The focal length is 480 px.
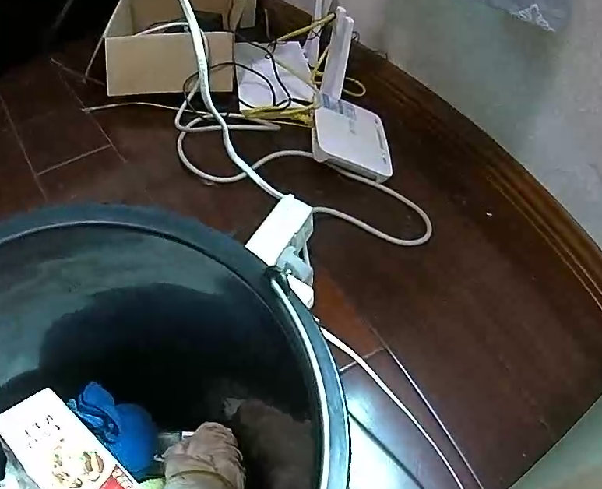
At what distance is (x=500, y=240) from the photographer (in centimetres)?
63.6

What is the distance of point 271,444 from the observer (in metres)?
0.256

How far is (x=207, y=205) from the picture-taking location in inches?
22.93

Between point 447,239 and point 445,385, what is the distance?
20.9 centimetres

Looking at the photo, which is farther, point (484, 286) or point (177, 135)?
point (177, 135)

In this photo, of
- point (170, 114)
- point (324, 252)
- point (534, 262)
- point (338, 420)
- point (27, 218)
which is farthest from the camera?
point (170, 114)

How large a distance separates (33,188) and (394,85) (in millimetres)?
570

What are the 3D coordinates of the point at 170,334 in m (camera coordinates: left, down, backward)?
(0.079, 0.054, -0.281)

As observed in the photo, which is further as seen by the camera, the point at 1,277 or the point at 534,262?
the point at 534,262

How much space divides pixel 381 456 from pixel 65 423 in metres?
0.285

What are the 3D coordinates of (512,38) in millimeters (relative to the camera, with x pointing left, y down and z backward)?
(-290, -291, -560)

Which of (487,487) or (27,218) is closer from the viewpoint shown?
(27,218)

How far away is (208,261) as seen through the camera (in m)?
0.225

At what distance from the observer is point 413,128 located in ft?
2.448

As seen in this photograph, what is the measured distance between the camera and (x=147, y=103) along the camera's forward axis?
717mm

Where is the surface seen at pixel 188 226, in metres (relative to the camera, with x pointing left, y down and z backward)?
(0.053, -0.009, -0.228)

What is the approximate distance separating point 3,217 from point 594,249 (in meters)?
0.769

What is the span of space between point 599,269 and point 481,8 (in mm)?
372

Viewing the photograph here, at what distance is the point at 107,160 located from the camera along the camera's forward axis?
619 mm

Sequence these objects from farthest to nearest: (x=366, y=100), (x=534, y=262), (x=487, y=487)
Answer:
(x=366, y=100) > (x=534, y=262) > (x=487, y=487)

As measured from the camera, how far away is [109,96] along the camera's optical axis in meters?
0.726

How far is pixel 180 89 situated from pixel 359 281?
0.409 metres

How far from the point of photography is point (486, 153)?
0.662 metres
